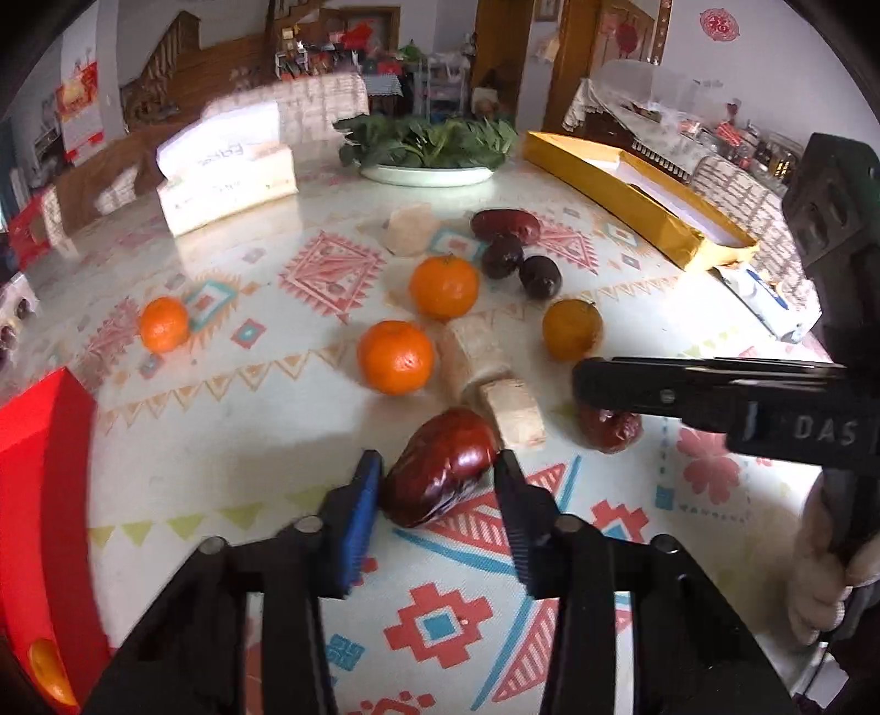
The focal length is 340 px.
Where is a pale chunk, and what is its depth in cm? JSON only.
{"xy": [512, 410], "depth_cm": 12.0}
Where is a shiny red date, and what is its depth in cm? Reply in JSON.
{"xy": [443, 465], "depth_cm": 10.4}
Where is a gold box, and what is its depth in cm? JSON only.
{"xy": [633, 193], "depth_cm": 27.8}
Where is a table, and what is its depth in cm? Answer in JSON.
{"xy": [231, 418], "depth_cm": 13.7}
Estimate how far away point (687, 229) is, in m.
0.237
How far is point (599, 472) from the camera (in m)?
0.134
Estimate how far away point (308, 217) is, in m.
0.258
